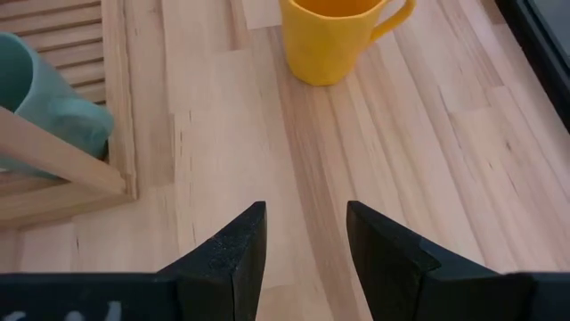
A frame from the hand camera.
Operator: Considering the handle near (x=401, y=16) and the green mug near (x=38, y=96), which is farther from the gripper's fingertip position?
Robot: the handle
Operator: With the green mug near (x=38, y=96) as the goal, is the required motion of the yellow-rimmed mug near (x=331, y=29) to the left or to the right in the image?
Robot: left
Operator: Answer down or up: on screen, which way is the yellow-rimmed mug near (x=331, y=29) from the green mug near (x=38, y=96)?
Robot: up
